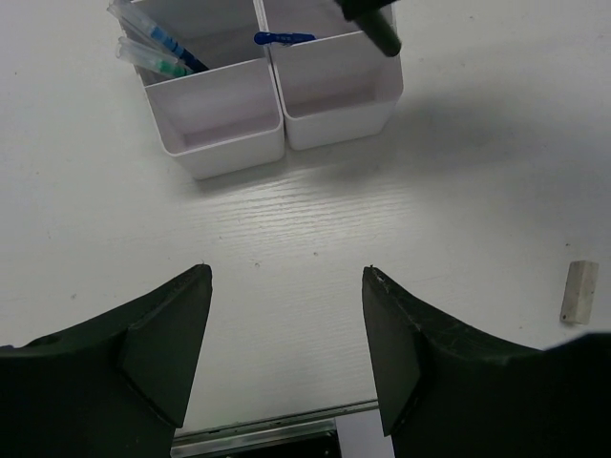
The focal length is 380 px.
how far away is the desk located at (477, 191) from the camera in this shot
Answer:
approx. 348 millimetres
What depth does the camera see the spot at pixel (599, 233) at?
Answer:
approx. 341 millimetres
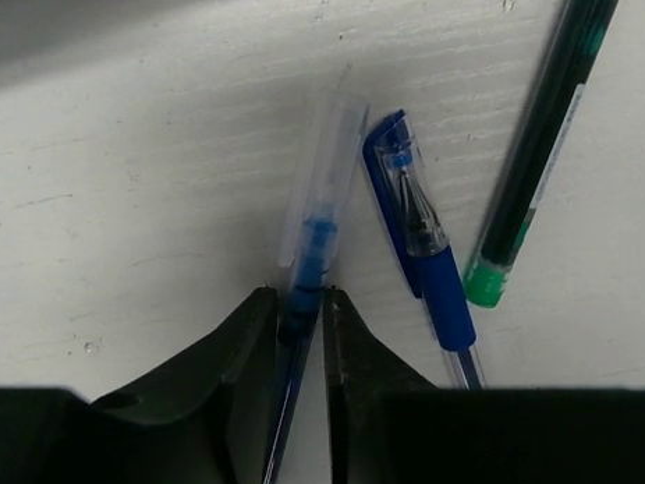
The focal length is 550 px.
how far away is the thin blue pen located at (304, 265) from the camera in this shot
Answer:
approx. 143 millimetres
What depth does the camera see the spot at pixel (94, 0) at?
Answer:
approx. 120 millimetres
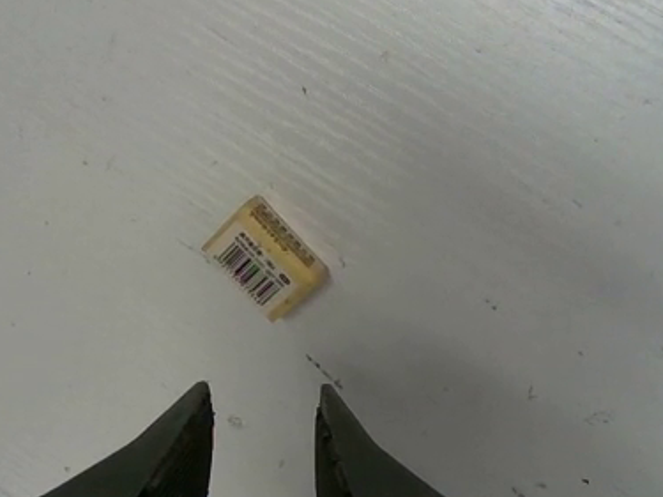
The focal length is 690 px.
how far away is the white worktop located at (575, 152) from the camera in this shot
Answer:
approx. 192 millimetres
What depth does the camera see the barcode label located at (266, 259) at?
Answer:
approx. 207 millimetres
